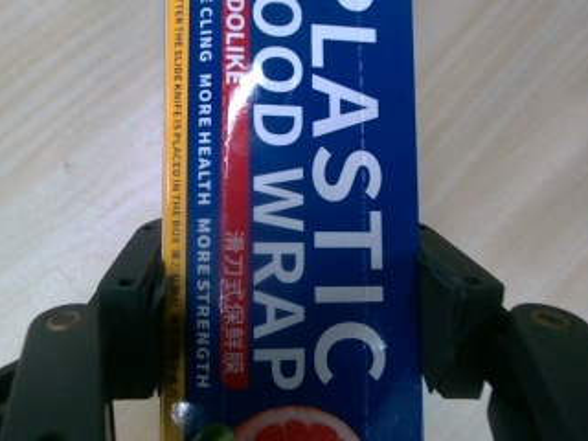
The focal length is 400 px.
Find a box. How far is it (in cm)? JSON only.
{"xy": [291, 223], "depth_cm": 8.3}
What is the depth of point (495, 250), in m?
0.14
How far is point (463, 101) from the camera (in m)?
0.14
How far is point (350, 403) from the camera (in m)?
0.08
